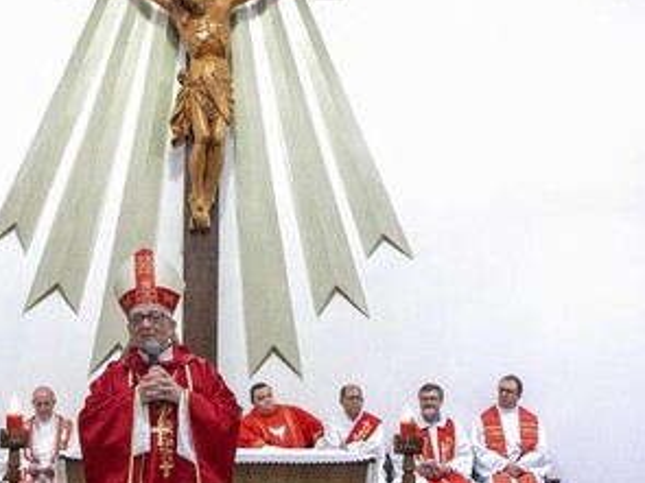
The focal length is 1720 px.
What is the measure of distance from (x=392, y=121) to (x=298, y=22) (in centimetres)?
90

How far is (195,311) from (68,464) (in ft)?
12.7

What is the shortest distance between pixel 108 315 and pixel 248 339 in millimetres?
920

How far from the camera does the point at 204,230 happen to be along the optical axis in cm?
1081

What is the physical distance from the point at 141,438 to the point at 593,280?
6.22 metres

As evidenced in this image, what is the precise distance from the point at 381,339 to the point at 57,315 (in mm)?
2119

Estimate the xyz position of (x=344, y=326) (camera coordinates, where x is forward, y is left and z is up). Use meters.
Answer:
(11.26, -0.14, -0.56)

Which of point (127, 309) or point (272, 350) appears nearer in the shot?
point (127, 309)

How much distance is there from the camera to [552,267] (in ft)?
37.3

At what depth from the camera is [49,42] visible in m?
11.3

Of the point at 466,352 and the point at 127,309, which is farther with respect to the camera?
the point at 466,352

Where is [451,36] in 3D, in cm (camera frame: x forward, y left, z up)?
(1152, -86, 137)

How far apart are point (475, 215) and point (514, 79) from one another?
0.94 m

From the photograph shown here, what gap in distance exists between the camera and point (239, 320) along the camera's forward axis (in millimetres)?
11153

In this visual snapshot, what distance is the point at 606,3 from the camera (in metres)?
11.6

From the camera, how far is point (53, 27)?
11302mm

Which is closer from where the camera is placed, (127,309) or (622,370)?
(127,309)

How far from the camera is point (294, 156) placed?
443 inches

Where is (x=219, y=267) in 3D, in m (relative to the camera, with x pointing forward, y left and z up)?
(11.11, 0.67, -0.17)

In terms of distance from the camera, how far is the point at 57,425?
10.8 meters

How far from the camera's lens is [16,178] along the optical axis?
11176mm
